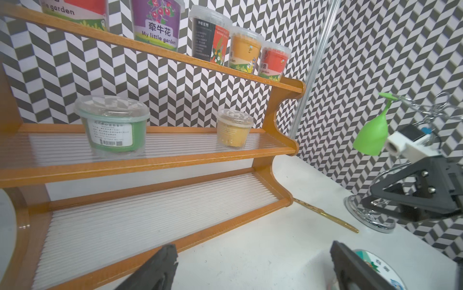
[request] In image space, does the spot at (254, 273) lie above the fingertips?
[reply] No.
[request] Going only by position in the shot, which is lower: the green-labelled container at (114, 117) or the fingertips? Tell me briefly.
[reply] The fingertips are lower in the shot.
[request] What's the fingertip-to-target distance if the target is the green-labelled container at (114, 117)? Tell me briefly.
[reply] About 21.9 cm straight-line.
